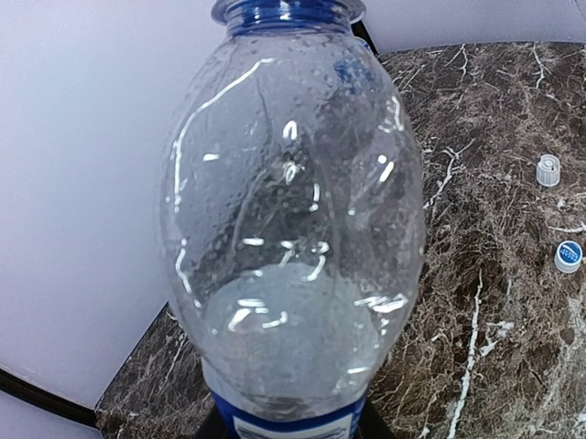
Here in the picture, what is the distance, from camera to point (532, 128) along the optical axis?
13.57 inches

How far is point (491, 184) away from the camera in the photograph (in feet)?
1.12

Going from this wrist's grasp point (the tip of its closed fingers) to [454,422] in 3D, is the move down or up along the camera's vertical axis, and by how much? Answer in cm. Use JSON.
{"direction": "down", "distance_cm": 12.5}

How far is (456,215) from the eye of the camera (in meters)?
0.35

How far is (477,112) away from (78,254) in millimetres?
712

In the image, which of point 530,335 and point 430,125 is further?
point 430,125

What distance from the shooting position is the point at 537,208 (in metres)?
0.28

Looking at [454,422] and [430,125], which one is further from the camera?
[430,125]

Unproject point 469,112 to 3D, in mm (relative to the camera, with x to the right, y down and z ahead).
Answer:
(303, -178, 438)

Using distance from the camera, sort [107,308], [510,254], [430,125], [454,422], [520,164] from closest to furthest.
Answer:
[454,422] < [510,254] < [520,164] < [430,125] < [107,308]

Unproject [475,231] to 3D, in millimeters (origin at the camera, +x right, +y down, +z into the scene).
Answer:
(218, 14, 317)

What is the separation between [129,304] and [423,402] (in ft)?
1.71

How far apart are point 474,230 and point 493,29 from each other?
0.59 m

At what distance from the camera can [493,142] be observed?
0.38 meters

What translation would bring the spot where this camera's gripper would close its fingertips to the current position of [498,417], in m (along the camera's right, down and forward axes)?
(0.181, 0.116, 0.098)

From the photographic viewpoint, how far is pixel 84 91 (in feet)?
1.39

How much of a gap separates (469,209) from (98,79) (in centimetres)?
59.4

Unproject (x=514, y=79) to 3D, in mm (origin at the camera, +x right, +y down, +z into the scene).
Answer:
(409, -252, 420)

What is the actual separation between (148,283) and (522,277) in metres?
0.59

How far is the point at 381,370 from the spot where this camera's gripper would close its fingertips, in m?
0.23

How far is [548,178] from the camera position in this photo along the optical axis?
0.28 meters

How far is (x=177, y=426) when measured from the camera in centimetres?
36.1

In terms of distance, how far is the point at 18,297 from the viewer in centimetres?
39.8

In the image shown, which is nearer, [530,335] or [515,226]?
[530,335]

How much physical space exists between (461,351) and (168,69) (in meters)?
0.61

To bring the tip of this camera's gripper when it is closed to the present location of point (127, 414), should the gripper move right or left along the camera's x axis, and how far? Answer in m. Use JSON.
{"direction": "left", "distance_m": 0.273}

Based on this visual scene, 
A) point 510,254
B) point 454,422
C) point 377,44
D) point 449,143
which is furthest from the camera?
point 377,44
